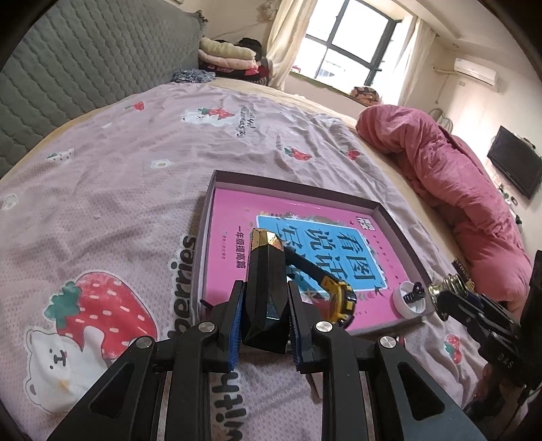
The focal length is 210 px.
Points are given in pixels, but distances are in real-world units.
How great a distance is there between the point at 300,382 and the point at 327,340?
0.383 feet

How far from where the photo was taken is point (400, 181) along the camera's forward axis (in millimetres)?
673

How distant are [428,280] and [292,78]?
9.441 ft

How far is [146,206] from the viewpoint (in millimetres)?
221

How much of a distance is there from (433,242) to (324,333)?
535mm

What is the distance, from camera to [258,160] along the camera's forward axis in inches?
15.48

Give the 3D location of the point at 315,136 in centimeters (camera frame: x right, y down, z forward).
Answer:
(14.6, -29.3, 58.1)

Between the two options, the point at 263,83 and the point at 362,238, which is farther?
the point at 263,83

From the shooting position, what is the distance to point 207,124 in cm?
45.8

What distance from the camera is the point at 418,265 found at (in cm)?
25.7

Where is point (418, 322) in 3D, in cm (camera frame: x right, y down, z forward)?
(20.5, 12.2, 21.0)

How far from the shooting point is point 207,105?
0.563 meters

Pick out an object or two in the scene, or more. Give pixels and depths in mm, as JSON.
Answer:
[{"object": "white cap", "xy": [402, 308], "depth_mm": 205}, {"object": "black faceted bottle", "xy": [266, 282], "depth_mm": 104}]

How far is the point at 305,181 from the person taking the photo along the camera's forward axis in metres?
0.393

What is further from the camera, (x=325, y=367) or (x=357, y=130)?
(x=357, y=130)

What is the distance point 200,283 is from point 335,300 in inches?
4.71

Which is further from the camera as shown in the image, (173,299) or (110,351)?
(173,299)

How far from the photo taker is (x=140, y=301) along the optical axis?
0.493 feet
